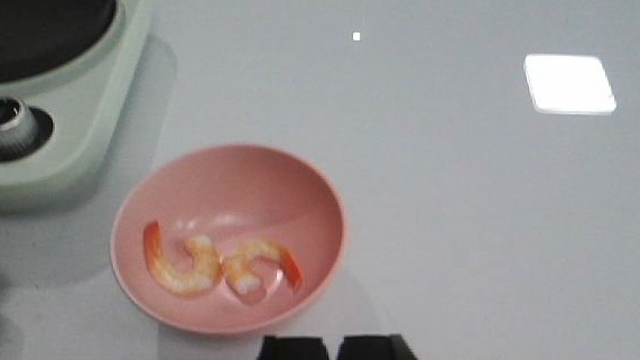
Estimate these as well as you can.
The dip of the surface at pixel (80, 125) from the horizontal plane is 2°.
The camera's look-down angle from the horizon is 51°.
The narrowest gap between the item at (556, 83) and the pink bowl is 223 mm.
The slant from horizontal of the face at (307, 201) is 69°.
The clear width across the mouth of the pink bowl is 126 mm.
